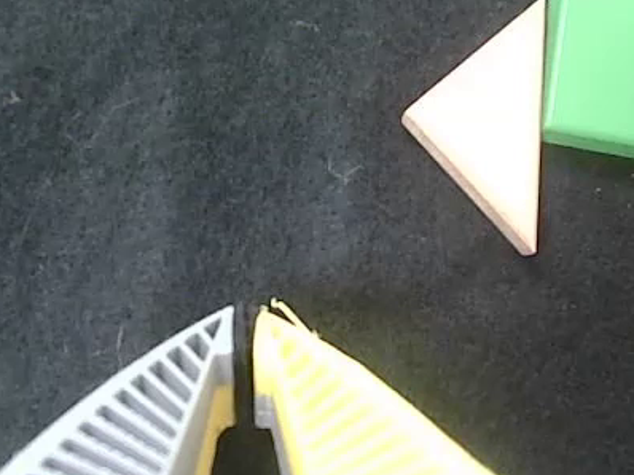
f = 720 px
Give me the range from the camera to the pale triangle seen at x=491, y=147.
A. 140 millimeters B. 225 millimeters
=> A.
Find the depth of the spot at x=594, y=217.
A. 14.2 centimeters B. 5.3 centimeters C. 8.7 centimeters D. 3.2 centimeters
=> A.
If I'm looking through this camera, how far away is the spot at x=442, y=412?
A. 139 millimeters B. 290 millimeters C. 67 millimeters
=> A.
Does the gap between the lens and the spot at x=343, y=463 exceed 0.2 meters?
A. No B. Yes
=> A.
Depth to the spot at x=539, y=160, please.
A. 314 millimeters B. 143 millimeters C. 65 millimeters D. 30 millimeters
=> B.
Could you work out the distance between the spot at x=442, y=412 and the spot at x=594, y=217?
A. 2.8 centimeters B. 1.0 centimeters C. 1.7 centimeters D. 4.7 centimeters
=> D.
